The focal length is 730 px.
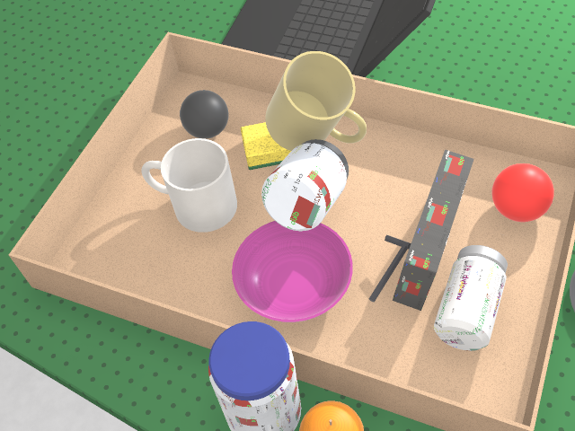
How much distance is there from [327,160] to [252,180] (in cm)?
15.2

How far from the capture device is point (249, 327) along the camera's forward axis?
69.9 centimetres

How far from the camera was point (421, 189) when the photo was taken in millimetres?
951

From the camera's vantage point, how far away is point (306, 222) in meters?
0.85

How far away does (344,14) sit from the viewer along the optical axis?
114.6 cm

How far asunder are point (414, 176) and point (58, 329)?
1.594ft

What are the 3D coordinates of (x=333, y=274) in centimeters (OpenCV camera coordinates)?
(5.5, 7.0, 87.4)

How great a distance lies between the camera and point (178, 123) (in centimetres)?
105.0

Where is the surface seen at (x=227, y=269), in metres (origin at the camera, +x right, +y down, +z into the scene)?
(-0.073, 0.067, 0.903)

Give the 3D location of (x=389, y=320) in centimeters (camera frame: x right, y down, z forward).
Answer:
(11.8, 12.2, 84.7)

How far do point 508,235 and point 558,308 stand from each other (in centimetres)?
15.8

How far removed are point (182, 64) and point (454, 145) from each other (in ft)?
1.37

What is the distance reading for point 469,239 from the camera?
90.2cm

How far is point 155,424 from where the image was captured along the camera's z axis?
2.625 ft

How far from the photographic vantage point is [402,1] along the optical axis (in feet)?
3.37

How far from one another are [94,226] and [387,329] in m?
0.40

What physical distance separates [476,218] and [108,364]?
480 mm

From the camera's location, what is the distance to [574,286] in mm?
841
